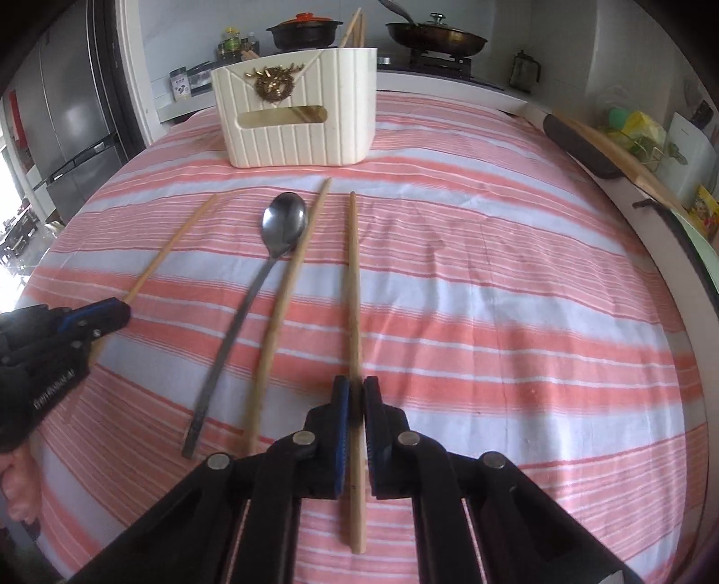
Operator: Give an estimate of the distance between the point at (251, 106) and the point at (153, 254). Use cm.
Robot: approximately 16.6 centimeters
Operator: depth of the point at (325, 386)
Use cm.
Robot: approximately 12.7 centimeters
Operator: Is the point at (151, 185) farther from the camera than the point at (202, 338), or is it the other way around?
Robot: the point at (151, 185)
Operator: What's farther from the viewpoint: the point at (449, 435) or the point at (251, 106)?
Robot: the point at (251, 106)
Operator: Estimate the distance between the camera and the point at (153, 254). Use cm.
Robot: approximately 18.7 centimeters
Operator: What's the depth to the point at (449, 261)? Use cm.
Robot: approximately 17.4 centimeters
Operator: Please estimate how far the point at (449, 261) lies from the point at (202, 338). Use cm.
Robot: approximately 16.1 centimeters
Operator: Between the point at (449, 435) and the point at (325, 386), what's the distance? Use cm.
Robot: approximately 6.3 centimeters
